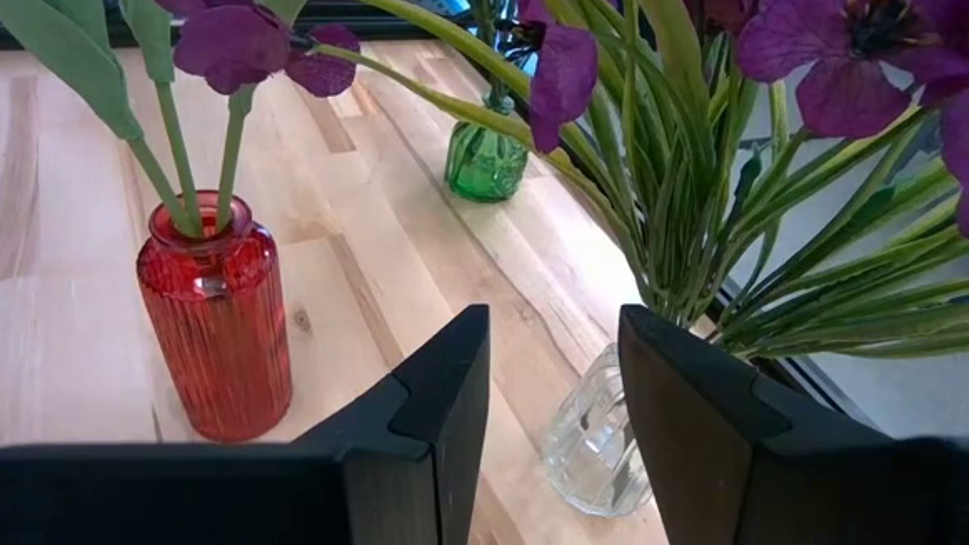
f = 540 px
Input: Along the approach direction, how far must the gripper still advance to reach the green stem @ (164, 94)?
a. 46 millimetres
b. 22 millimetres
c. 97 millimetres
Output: c
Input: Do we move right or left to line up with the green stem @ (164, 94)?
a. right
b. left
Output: b
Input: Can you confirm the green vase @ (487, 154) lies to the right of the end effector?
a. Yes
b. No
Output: b
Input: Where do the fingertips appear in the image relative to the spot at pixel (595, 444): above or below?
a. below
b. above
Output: b
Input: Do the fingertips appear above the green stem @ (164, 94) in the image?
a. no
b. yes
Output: a
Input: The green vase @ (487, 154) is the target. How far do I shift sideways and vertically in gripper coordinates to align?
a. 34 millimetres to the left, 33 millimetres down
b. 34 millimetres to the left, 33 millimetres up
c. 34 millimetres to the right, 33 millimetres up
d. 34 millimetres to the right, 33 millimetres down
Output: a
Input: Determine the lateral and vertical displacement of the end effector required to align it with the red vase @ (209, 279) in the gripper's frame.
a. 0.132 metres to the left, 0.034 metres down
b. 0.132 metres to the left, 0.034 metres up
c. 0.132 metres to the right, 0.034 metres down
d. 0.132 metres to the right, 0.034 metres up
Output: a
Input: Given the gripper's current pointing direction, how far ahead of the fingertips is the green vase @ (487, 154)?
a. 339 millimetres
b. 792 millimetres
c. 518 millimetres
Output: a
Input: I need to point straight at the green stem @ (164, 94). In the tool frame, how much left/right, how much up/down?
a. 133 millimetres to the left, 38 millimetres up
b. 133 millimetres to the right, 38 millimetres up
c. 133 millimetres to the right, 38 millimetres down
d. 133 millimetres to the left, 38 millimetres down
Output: a
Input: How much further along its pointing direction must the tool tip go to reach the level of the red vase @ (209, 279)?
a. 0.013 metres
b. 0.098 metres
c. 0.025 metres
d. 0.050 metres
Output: b
